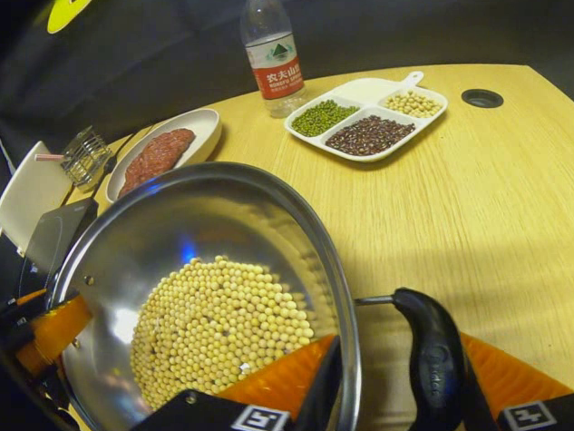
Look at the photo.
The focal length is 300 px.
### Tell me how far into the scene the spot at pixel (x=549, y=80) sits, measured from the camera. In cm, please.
Its depth is about 30 centimetres.

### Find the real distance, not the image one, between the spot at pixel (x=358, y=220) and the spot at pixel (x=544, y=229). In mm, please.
Around 146 millimetres, point to point.

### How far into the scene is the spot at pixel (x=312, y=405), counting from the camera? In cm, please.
I'd estimate 8 centimetres.

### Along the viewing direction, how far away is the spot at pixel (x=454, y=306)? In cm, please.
Depth: 15 centimetres.

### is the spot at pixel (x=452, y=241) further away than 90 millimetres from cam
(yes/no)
Yes

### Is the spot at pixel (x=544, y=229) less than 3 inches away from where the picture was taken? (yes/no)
No

